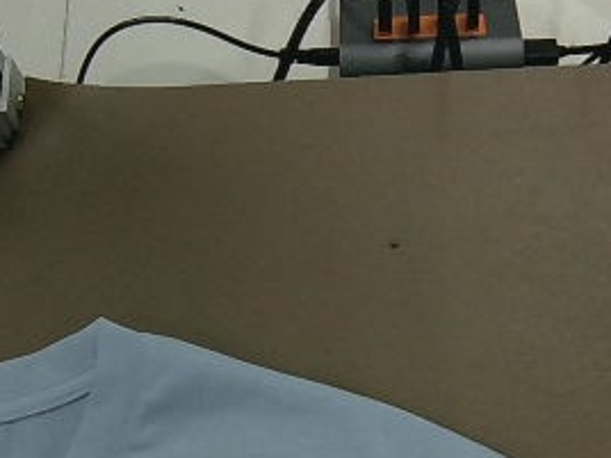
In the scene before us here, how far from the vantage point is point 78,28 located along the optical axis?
600 millimetres

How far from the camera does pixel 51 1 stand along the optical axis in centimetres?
61.1

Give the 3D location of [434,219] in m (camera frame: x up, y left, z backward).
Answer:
(0.004, -0.052, -0.421)

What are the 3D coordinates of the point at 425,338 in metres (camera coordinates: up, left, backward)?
(-0.042, -0.046, -0.401)

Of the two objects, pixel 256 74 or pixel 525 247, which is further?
pixel 256 74

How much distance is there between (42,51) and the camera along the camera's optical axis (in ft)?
1.953

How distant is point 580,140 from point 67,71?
0.962 feet

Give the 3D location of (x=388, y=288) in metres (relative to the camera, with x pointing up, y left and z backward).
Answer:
(-0.023, -0.033, -0.411)

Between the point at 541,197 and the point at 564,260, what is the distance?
29 millimetres

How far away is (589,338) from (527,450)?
5.0 cm

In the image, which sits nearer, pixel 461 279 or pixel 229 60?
pixel 461 279

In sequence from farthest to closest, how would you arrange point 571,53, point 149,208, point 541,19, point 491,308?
point 541,19
point 571,53
point 149,208
point 491,308

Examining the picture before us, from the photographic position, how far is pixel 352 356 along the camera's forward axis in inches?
15.77

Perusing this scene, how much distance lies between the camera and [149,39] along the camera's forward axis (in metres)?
0.590

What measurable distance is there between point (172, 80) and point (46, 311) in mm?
197

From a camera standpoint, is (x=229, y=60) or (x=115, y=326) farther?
(x=229, y=60)

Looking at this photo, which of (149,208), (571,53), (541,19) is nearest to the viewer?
(149,208)

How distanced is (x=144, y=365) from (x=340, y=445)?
81 millimetres

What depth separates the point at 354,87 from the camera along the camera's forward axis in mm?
449

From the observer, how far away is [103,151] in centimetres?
44.4

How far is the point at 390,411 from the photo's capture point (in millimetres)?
386

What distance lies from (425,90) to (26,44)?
0.260m

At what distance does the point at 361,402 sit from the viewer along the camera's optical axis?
38.9 cm
